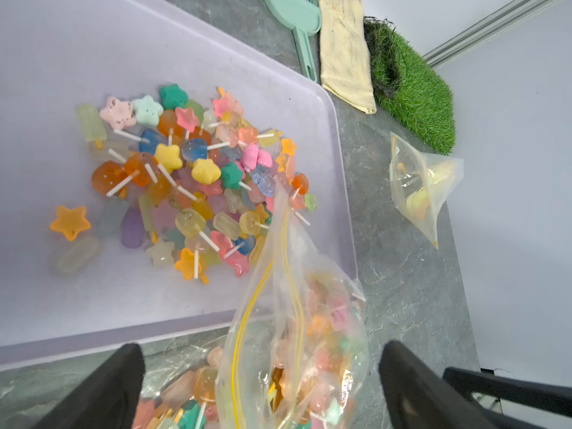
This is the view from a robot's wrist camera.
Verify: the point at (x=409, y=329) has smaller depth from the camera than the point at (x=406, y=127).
yes
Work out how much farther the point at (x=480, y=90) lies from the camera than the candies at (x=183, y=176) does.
Looks like 47.6 centimetres.
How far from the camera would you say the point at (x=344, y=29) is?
The camera is 46.6 centimetres from the point at (x=344, y=29).
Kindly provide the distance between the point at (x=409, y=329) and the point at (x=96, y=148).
It's about 45.4 centimetres.
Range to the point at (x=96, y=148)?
17.7 centimetres or so.
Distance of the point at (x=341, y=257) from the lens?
Close to 34.7 centimetres.
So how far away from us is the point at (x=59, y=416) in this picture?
5.9 centimetres, roughly.
